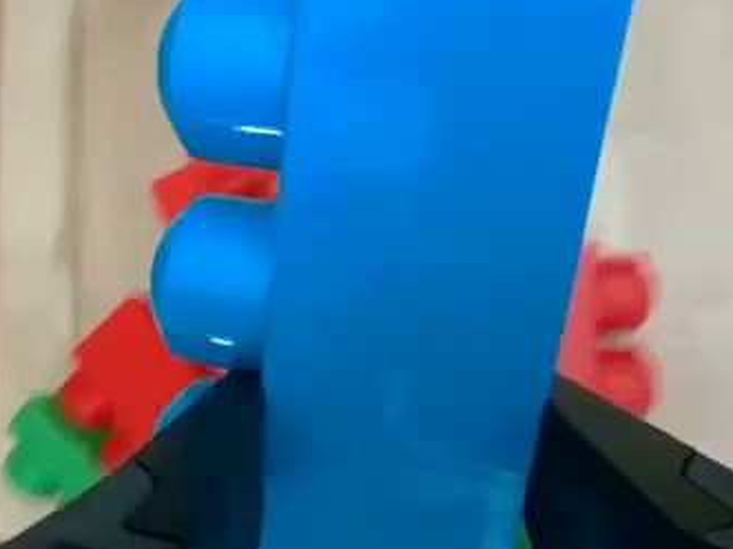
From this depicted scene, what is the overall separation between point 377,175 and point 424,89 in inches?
0.45

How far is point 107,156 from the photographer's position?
32.7 cm

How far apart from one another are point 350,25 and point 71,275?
278mm

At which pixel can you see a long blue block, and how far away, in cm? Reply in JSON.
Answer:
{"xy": [435, 251], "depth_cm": 8.9}

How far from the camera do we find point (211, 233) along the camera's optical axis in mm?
94

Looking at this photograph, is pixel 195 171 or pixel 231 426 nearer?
pixel 231 426

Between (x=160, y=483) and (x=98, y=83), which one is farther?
(x=98, y=83)

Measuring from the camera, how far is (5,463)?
28.7cm

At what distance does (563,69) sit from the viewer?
8.2 centimetres

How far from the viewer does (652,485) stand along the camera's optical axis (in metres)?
0.071

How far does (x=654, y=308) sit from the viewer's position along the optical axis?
27.1 cm

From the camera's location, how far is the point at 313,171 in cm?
8.7

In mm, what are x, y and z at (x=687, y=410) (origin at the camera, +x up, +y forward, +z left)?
(-49, 264, -115)

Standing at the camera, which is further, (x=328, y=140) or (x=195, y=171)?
(x=195, y=171)

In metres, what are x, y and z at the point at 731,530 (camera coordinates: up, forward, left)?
(-0.022, 0.063, -0.031)

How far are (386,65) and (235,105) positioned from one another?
0.019 m

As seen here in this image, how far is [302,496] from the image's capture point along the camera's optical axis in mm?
99
